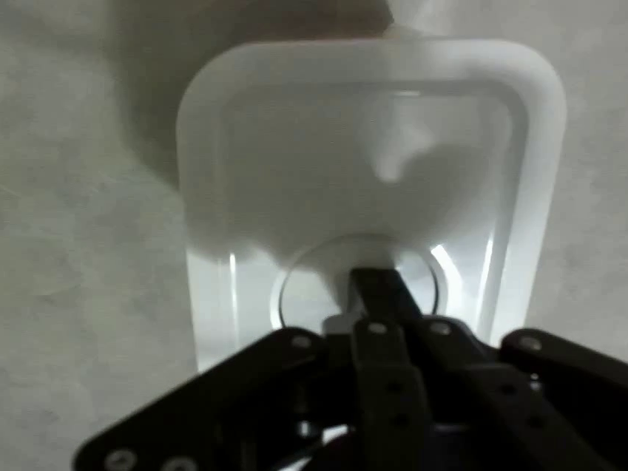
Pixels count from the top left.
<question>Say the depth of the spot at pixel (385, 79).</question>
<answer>approx. 145 mm</answer>
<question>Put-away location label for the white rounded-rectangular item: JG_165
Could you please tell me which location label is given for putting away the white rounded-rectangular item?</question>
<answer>JG_165</answer>
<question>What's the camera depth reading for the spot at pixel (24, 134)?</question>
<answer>approx. 308 mm</answer>
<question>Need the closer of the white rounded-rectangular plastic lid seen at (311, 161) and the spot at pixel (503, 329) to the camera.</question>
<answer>the white rounded-rectangular plastic lid seen at (311, 161)</answer>
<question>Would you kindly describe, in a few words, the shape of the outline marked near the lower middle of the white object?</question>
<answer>a circular ring</answer>
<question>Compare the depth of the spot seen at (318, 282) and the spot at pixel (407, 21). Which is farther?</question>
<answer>the spot at pixel (407, 21)</answer>
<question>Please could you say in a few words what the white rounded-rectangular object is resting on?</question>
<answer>a pale grey mottled surface</answer>
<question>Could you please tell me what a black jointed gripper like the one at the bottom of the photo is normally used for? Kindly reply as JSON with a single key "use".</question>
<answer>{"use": "grasping and moving objects"}</answer>
